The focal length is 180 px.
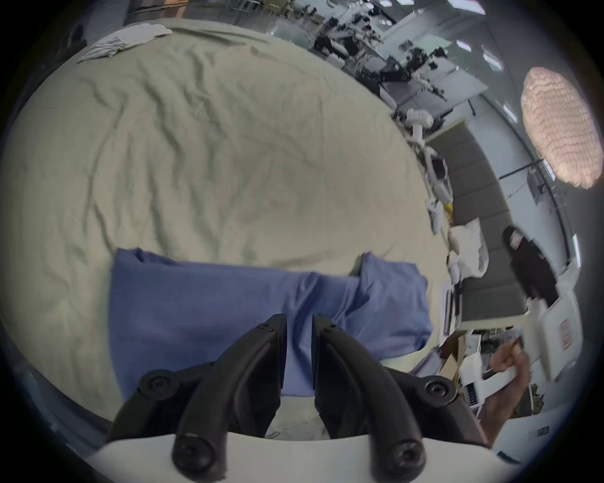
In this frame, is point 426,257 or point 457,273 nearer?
point 426,257

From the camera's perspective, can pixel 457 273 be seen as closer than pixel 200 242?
No

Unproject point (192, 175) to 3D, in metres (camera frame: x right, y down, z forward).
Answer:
(-0.110, -0.067, 0.149)

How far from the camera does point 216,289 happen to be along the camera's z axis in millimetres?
136

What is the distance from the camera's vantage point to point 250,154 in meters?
0.19

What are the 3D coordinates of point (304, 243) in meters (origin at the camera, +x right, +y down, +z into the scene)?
(0.002, 0.001, 0.201)

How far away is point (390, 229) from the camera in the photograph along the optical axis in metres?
0.32

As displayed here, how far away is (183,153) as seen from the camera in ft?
0.48

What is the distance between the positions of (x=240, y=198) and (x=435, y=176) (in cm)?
78.0

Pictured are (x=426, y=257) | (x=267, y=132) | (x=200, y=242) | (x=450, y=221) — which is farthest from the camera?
(x=450, y=221)

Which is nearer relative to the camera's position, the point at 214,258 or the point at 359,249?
the point at 214,258

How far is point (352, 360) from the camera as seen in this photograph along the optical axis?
60mm

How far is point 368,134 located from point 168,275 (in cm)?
50.8

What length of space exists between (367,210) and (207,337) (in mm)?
284

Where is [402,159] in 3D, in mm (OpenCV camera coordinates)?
(332, -275, 490)

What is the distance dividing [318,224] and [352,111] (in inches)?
15.85

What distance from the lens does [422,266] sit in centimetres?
36.8

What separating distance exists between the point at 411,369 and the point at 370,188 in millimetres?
381

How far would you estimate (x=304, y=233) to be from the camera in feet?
0.67

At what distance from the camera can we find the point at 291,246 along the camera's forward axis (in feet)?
0.63

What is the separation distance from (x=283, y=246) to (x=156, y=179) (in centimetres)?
15.0

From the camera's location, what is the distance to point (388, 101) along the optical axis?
173.3cm

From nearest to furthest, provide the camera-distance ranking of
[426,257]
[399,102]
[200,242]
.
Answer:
1. [200,242]
2. [426,257]
3. [399,102]
